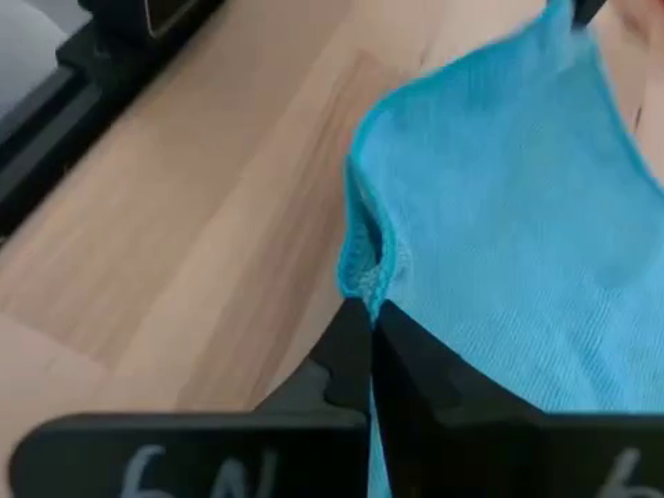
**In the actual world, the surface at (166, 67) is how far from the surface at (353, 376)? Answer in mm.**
164 mm

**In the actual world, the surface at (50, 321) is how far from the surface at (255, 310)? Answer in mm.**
63 mm

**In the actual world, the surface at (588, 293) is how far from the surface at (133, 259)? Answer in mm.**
190 mm

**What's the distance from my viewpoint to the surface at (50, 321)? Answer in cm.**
13.6 cm

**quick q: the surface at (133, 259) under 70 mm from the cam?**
no

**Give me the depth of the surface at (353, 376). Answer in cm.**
6.7 cm

